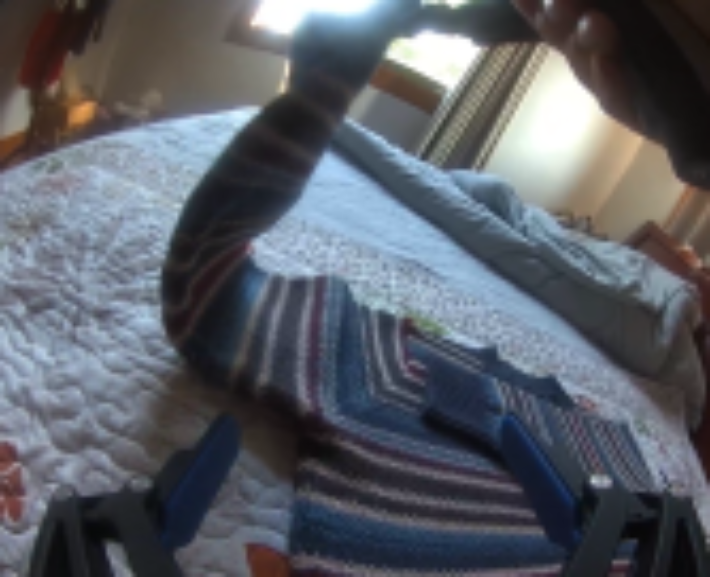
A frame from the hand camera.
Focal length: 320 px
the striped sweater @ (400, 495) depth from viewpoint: 7.1in
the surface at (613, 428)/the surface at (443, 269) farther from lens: the surface at (443, 269)
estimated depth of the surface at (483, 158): 63.6in
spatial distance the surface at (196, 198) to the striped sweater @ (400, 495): 8.5in
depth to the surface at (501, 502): 7.8in
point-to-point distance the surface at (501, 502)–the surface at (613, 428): 13.5in
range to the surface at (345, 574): 4.7in
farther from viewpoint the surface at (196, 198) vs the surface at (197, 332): the surface at (197, 332)
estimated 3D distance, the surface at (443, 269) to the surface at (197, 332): 21.5in
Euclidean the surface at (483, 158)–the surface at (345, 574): 74.3in
